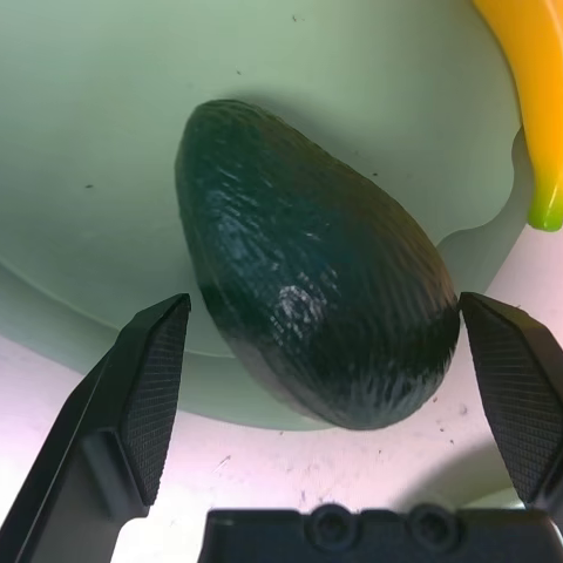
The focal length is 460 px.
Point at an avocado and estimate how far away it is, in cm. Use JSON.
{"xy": [312, 311], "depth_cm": 9.9}
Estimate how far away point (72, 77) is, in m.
0.130
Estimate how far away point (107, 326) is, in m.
0.149
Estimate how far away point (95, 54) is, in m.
0.130
